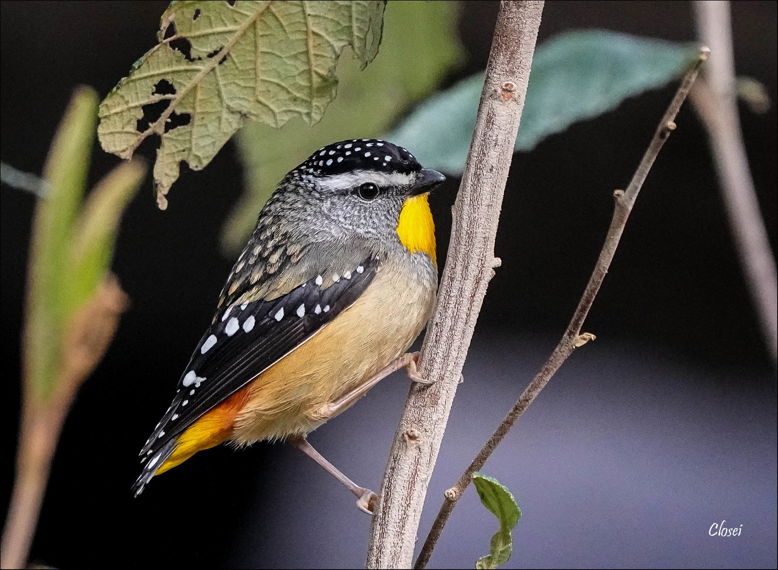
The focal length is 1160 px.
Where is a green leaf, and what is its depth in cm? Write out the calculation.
Location: (56, 241)
Edge pixels: (32, 393), (82, 87)
Size in pixels = sqrt((82 - 32)^2 + (393 - 87)^2) = 310 px
Physical size ≈ 5.7 cm
Depth = focal length * physical size / size in pixels = 1160 * 5.7 / 310 = 21.3 cm
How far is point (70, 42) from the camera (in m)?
0.27
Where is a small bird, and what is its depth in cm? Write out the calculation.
Location: (309, 307)
Edge pixels: (138, 493), (412, 157)
Size in pixels = sqrt((412 - 138)^2 + (493 - 157)^2) = 434 px
Physical size ≈ 8.7 cm
Depth = focal length * physical size / size in pixels = 1160 * 8.7 / 434 = 23.3 cm
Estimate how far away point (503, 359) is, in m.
0.30
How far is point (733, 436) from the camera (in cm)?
29.9
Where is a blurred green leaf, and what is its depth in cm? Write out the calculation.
Location: (550, 93)
Edge pixels: (398, 144), (695, 46)
Size in pixels = sqrt((695 - 398)^2 + (144 - 46)^2) = 313 px
Physical size ≈ 6.0 cm
Depth = focal length * physical size / size in pixels = 1160 * 6.0 / 313 = 22.2 cm
